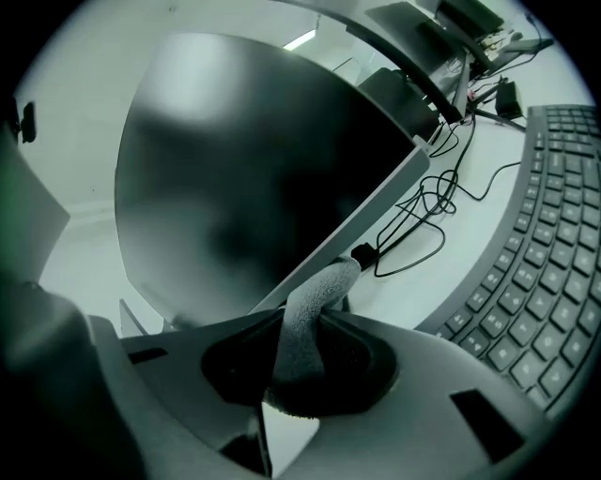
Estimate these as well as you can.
What's the spatial distance between the surface at (282, 292) and the surface at (251, 110)?
A. 27 millimeters
B. 89 millimeters
C. 49 millimeters
D. 161 millimeters
-> D
How far does the camera sit from the surface at (429, 262)?
A. 1088 millimeters
B. 145 millimeters
C. 555 millimeters
D. 283 millimeters
-> B
Tell me the distance between the surface at (172, 190) and the surface at (429, 262).
A. 306 millimeters
B. 661 millimeters
C. 1424 millimeters
-> A
How far into the scene is the surface at (259, 202), counting from the camera?
A. 111 millimeters
B. 182 millimeters
C. 67 millimeters
-> A
I'm trying to figure out how much farther back the surface at (372, 292) is than the surface at (172, 190). Any idea?
A. 44 millimeters
B. 86 millimeters
-> B
If I drew a straight line from the surface at (259, 202) to the surface at (372, 292), how long would it be?
A. 198 millimeters
B. 682 millimeters
C. 299 millimeters
D. 452 millimeters
-> A
At what distance from the camera does the surface at (411, 266) appear?
A. 80 millimeters
B. 165 millimeters
C. 237 millimeters
D. 115 millimeters
-> B
